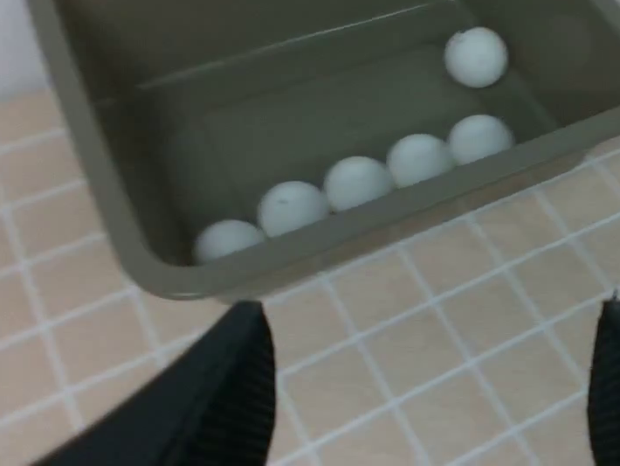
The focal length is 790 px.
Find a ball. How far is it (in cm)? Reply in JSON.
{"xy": [473, 49], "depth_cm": 51.3}
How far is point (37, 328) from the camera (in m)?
0.427
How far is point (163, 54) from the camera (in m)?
0.492
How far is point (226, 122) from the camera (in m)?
0.511
